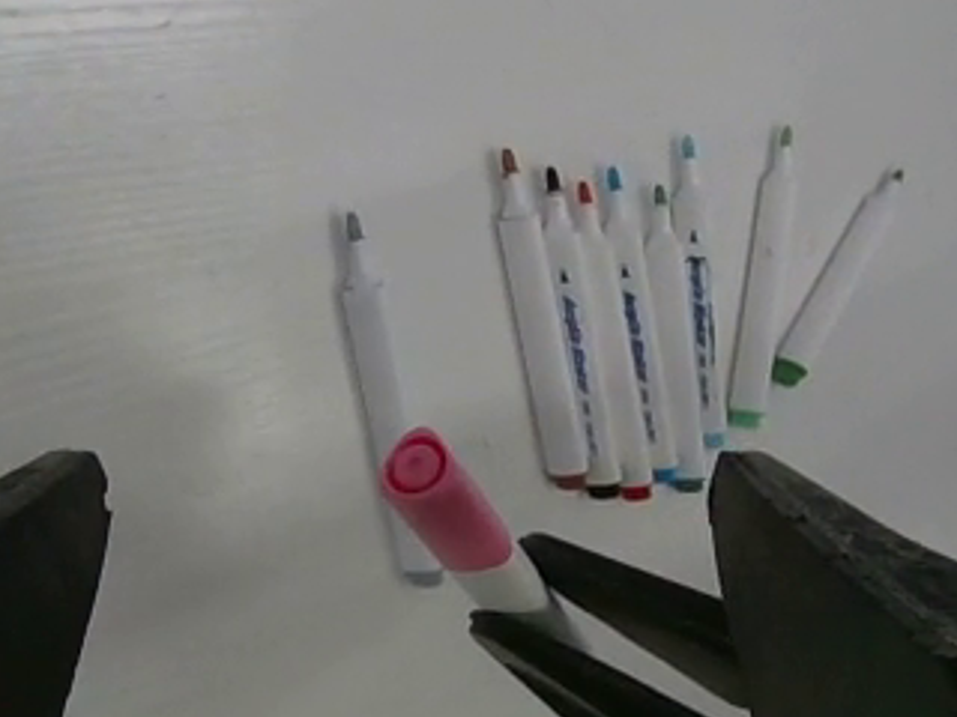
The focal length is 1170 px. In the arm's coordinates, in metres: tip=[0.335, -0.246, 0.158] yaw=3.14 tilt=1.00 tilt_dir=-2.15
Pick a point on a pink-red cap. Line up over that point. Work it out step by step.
Pink-red cap: pixel (432, 491)
Where the gripper would land: (6, 365)
Gap right in the picture ≈ 0.016 m
Gap up in the picture ≈ -0.008 m
Picture right, in the arm's axes = (cos(yaw), sin(yaw)) = (cos(3.14), sin(3.14)) = (-1.000, 0.002)
Picture up, in the arm's axes = (-sin(yaw), cos(yaw)) = (-0.002, -1.000)
Move = gap right * picture right + gap up * picture up = 0.016 * (-1.000, 0.002) + (-0.008) * (-0.002, -1.000) = (-0.016, 0.008) m
Target = tip + move = (0.335, -0.246) + (-0.016, 0.008) = (0.319, -0.238) m
Distance to move = sqrt((-0.016)^2 + 0.008^2) = 0.018 m
Already lined up (within 0.02 m)? 0.018 < 0.02, so yes
